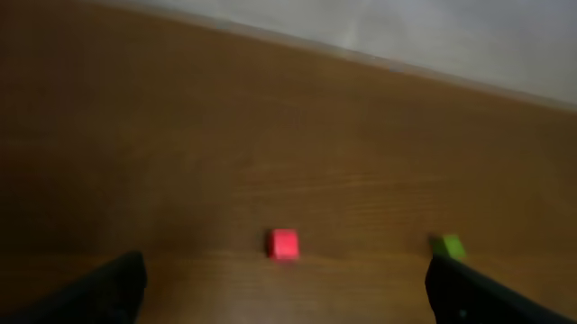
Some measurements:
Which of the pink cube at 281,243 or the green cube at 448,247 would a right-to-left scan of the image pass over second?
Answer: the pink cube
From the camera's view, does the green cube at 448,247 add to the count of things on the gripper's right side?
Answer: yes
